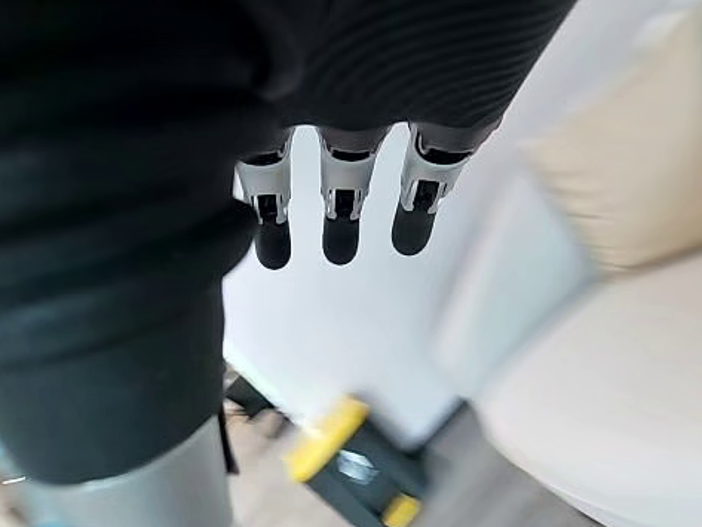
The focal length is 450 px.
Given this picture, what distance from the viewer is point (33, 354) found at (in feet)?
0.16

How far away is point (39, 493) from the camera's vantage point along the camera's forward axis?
6.1cm

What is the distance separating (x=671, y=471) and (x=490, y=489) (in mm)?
795

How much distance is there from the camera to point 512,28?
0.207 feet

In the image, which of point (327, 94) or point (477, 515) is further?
point (477, 515)

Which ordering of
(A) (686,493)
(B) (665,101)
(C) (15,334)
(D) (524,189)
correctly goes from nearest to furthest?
(C) (15,334), (A) (686,493), (B) (665,101), (D) (524,189)

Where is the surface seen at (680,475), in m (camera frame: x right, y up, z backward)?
(0.324, -0.210, -0.451)

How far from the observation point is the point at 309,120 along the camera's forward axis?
2.93 inches

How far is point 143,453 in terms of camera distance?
6.0 cm

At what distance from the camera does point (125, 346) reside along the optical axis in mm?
53

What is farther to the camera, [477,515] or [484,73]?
[477,515]

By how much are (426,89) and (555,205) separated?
0.91m

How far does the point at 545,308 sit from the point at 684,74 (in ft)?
1.33

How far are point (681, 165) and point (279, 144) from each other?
76.8cm

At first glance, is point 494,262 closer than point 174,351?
No

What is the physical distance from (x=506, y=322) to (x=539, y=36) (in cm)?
91.1

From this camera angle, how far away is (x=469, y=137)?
0.334 feet

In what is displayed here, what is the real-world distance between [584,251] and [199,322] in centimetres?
95.4

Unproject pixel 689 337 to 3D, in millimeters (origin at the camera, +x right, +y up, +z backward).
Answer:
(376, -84, -522)

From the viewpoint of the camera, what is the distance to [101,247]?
4.7 centimetres

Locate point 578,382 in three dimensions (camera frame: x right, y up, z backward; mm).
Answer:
(304, -161, -617)

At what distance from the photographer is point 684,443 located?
450 mm

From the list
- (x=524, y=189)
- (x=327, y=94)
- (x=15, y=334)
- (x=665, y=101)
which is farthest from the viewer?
(x=524, y=189)
